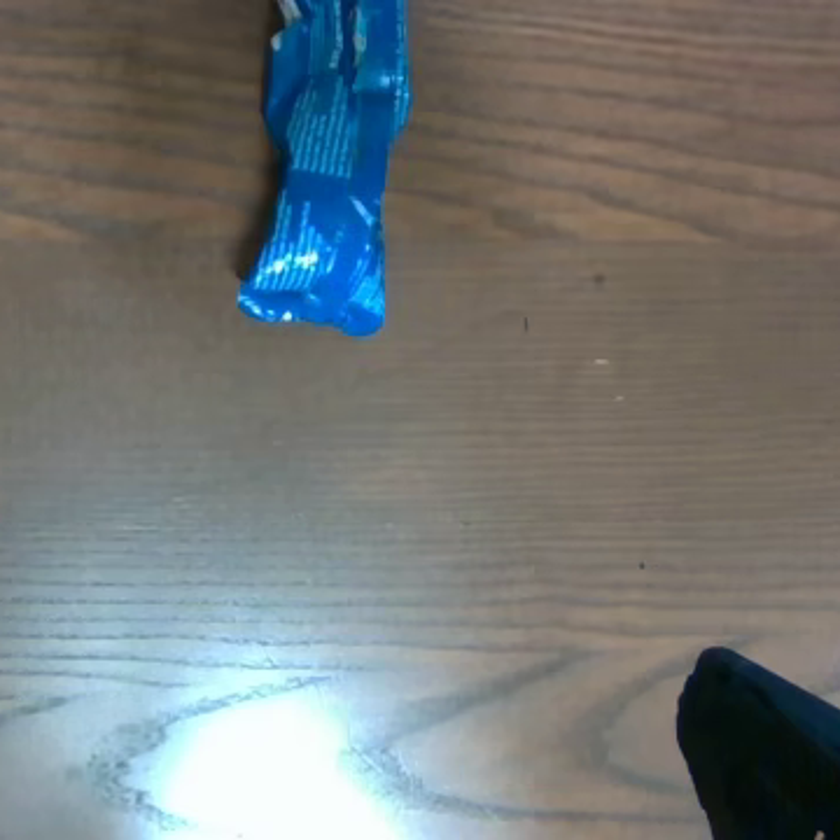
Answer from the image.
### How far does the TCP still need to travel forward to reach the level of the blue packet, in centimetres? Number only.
23.0

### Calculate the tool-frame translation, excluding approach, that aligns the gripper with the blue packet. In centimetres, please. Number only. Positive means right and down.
[+0.8, -5.6]

